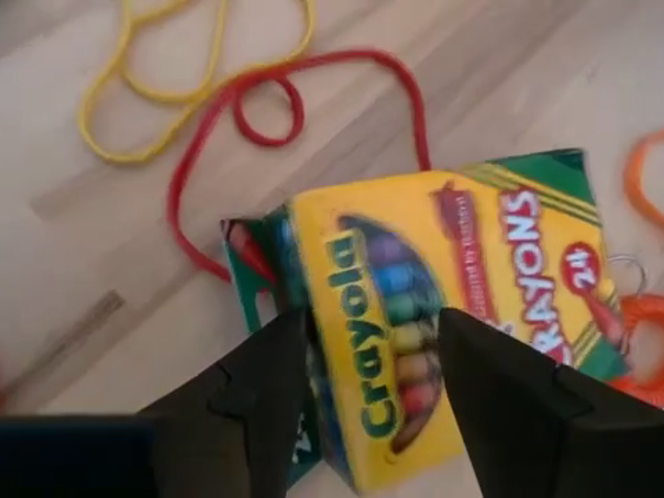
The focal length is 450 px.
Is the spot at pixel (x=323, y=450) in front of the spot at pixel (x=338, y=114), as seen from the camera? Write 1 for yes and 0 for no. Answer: 1
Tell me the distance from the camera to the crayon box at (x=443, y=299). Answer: 11.4 centimeters
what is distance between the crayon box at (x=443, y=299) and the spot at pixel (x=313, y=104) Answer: 7.1 centimeters
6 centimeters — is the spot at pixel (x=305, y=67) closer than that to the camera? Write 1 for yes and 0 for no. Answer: 0
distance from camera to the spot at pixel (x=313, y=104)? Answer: 13.8 centimeters
